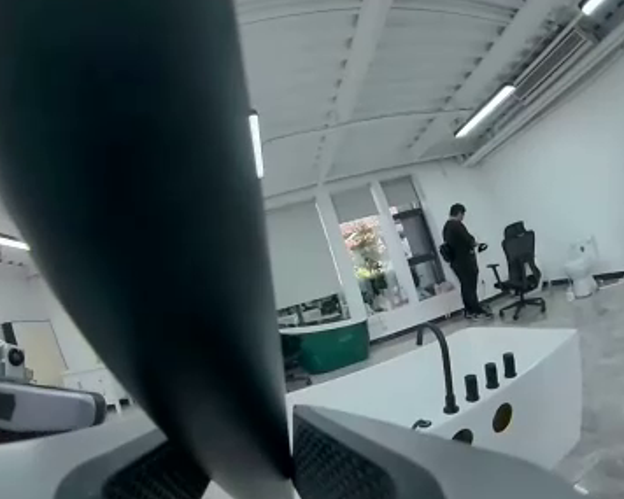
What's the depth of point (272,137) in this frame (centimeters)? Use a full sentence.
The estimated depth of point (272,137) from the camera is 294.3 centimeters.
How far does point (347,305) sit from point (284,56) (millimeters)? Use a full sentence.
Point (284,56) and point (347,305) sit about 3356 millimeters from each other.
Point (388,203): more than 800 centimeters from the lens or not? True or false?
False.
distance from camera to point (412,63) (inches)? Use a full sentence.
Along the camera's viewing axis, point (412,63) is 94.7 inches out.
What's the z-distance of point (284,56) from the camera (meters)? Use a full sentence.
From the lens, point (284,56) is about 1.893 meters away.
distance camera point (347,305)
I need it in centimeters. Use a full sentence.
Point (347,305) appears at a camera distance of 410.6 centimeters.
